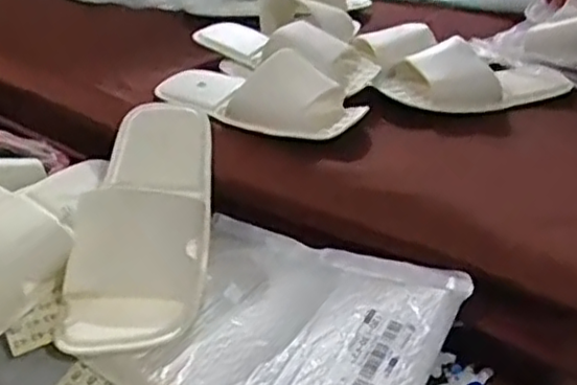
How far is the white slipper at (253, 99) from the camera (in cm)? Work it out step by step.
Edge pixels: (169, 76), (360, 120)
Real size across the line of sight: about 20.7 cm
Size in the image = sqrt((360 - 169)^2 + (120 - 76)^2) = 196 px
Focal length: about 700 px
Depth = focal length * real size / size in the image = 700 * 20.7 / 196 = 73.9 cm
